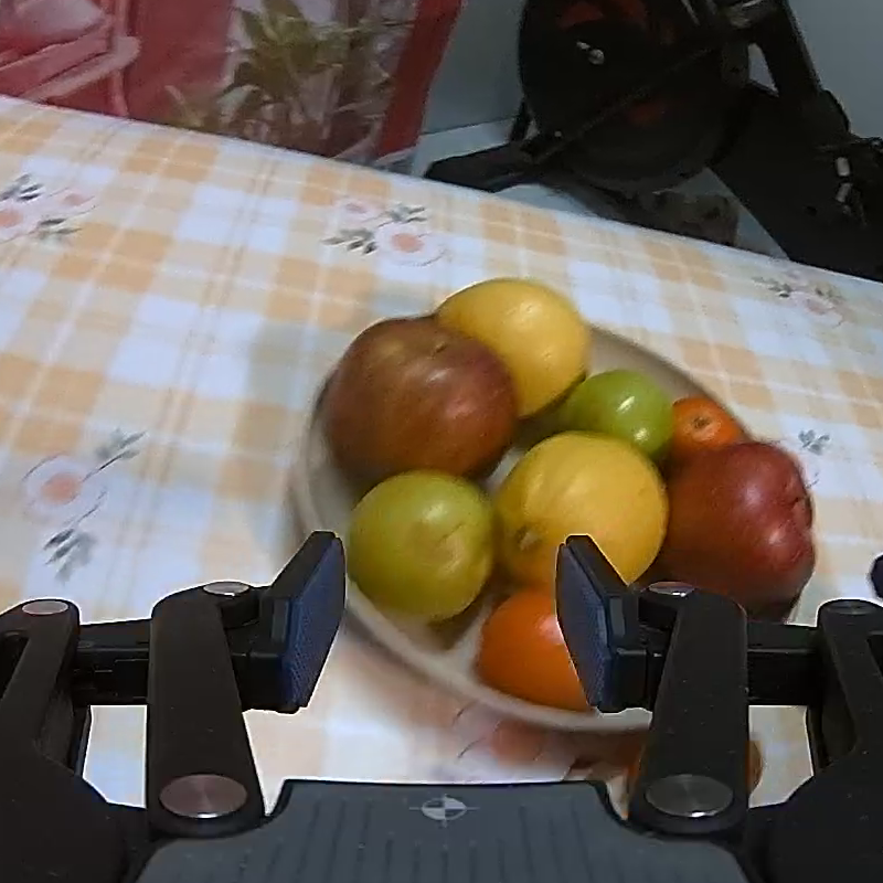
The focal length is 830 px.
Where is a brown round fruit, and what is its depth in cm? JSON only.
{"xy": [416, 394], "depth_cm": 27.1}
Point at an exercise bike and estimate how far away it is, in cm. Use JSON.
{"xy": [642, 25], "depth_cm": 129.6}
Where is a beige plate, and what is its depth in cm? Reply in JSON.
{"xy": [325, 499], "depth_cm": 27.7}
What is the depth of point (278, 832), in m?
0.056
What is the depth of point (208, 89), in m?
0.778
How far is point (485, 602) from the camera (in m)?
0.271
